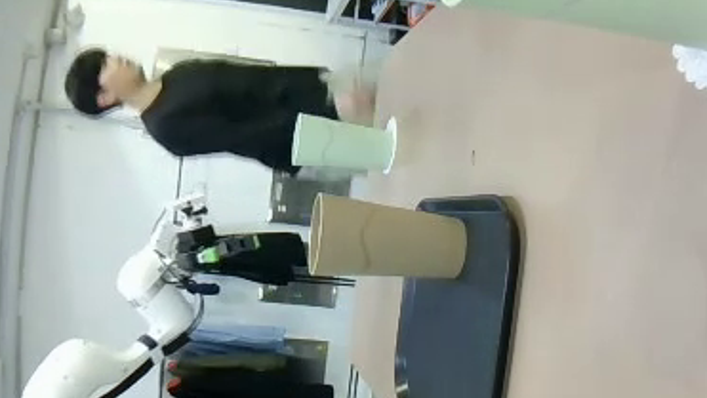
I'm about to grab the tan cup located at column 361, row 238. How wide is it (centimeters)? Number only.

7.0

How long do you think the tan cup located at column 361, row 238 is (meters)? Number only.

0.161

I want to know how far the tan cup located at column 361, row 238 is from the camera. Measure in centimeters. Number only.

68.8

